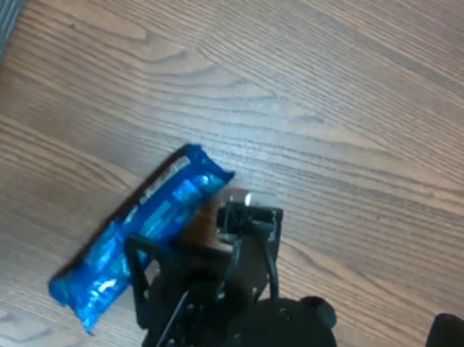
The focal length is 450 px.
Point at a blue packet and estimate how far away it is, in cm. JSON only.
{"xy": [86, 288], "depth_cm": 38.5}
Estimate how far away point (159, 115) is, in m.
0.409
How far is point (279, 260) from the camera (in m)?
0.434
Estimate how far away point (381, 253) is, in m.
0.449
